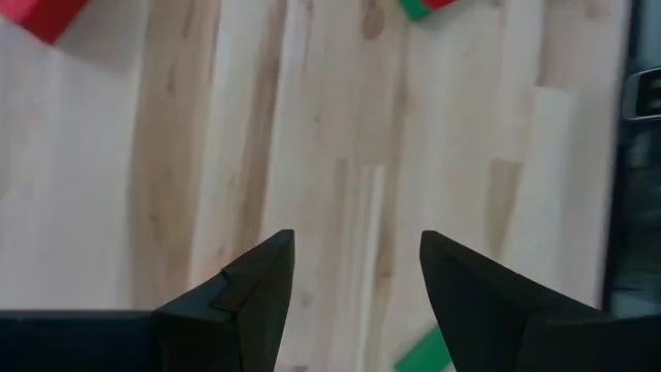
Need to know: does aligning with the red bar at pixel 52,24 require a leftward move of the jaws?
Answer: Yes
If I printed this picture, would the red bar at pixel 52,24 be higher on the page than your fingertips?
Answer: Yes.
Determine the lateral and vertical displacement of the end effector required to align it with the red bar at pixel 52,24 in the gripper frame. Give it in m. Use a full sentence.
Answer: In the gripper frame, pointing the fingers straight at the red bar at pixel 52,24 calls for a shift of 0.172 m left and 0.080 m up.
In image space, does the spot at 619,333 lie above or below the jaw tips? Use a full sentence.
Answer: In the photo, the spot at 619,333 is below the jaw tips.
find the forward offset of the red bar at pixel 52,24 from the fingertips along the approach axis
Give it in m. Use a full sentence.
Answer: Moving straight along its axis, the tool tip reaches the level of the red bar at pixel 52,24 after 0.115 m.
